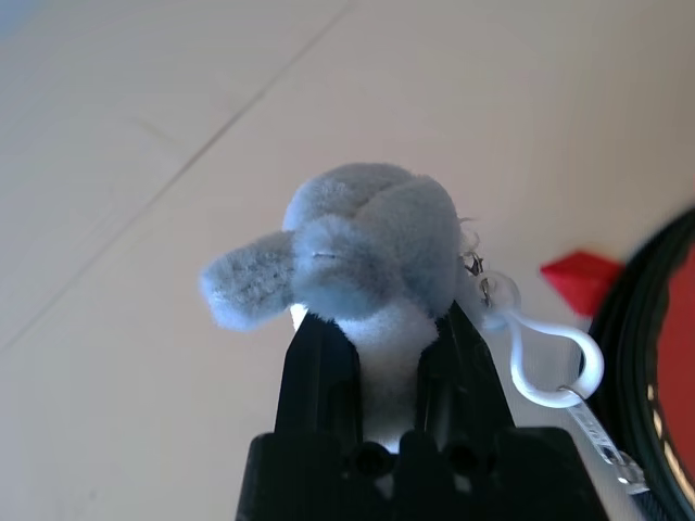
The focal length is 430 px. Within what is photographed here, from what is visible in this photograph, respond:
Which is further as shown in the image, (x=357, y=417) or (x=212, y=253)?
(x=212, y=253)

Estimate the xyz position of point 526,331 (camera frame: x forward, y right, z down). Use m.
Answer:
(0.182, 0.076, 0.029)

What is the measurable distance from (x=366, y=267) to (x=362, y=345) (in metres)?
0.017

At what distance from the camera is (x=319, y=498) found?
5.6 centimetres

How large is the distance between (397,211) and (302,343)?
3.5 cm

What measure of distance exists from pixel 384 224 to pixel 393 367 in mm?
30

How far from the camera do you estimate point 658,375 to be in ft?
0.487

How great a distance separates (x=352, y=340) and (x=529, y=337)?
12.0 centimetres

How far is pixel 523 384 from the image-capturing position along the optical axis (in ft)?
0.547

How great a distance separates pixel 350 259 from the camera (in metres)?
0.083

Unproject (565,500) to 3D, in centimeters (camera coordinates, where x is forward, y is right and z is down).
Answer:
(5.5, 2.8, 3.1)

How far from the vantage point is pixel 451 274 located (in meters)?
0.100

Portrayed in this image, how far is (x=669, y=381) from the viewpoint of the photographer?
0.482ft

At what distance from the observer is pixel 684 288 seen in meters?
0.160

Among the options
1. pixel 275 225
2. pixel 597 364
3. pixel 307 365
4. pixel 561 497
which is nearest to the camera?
pixel 561 497

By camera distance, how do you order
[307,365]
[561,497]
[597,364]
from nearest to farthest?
[561,497] < [307,365] < [597,364]

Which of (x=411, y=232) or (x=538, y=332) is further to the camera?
(x=538, y=332)

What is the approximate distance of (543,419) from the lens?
0.540 ft

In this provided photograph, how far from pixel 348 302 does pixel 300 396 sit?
0.020 meters

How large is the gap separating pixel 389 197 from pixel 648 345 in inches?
4.83

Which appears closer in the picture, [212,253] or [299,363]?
[299,363]

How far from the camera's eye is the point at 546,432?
64mm

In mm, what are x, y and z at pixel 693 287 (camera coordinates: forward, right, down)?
(159, 130, 9)
